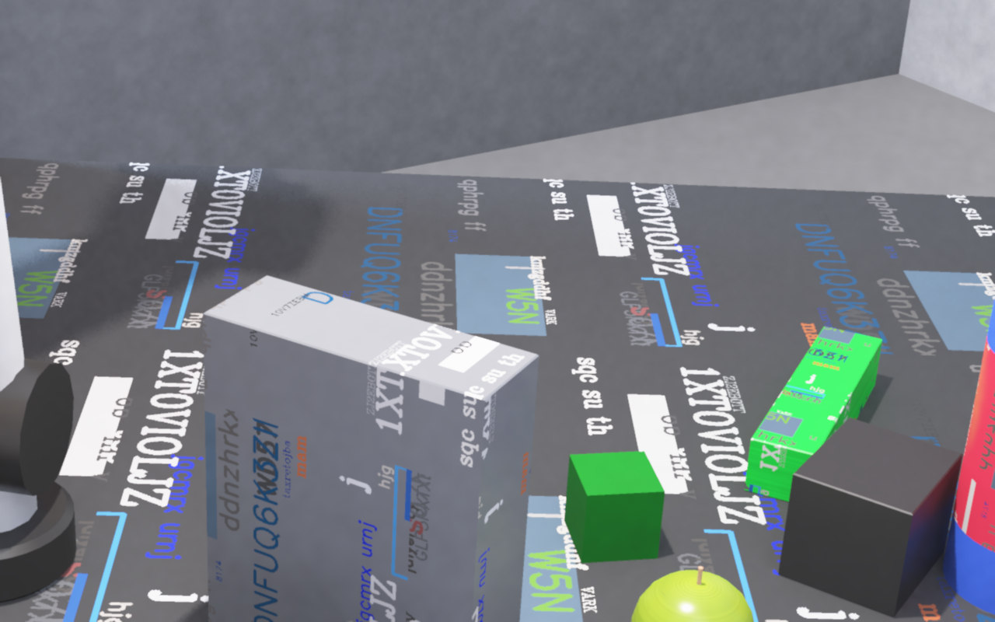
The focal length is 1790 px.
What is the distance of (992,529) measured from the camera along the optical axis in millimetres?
1026

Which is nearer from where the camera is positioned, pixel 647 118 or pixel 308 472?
pixel 308 472

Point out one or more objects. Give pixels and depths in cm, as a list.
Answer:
- block [613,506]: 105.4 cm

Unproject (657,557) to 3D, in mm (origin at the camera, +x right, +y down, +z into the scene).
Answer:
(96, 148, 1076)

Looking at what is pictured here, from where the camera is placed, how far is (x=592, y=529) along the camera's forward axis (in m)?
1.058

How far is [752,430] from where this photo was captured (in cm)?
122.6

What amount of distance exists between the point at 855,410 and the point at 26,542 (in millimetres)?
564

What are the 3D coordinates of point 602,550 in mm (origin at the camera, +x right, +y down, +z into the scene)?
(63, 142, 1066)

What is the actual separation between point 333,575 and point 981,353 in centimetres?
63.1

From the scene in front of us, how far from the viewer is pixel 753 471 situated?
114.4 cm

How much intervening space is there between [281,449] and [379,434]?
64 millimetres

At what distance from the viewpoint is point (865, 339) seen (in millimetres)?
1274

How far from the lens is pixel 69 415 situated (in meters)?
1.022

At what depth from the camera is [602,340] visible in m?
1.336

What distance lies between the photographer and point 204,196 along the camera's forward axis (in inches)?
60.87

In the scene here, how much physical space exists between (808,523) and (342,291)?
0.479 meters

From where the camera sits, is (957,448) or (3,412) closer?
(3,412)

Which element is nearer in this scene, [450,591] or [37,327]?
[450,591]
